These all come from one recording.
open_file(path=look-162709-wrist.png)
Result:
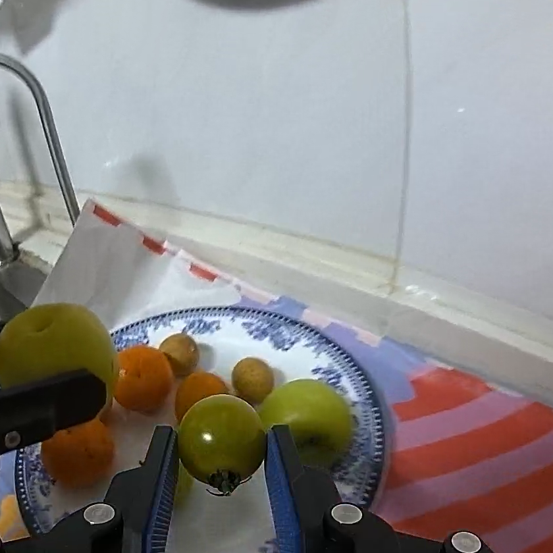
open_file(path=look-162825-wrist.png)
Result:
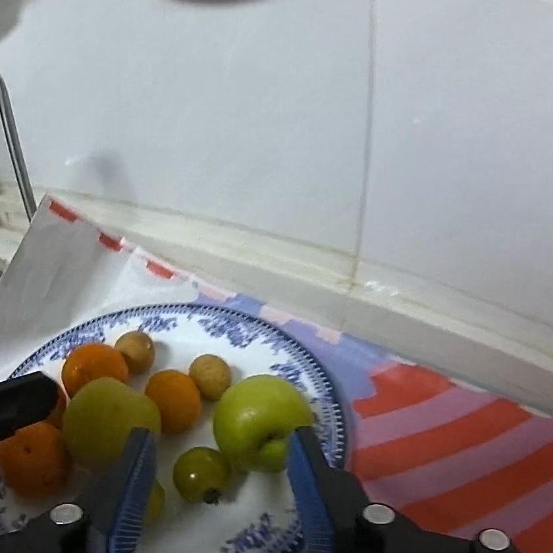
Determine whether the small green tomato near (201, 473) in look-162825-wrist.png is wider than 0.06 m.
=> No
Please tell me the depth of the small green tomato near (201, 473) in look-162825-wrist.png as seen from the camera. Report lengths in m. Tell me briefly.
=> About 0.182 m from the camera.
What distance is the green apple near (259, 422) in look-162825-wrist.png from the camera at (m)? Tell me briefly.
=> Approximately 0.182 m.
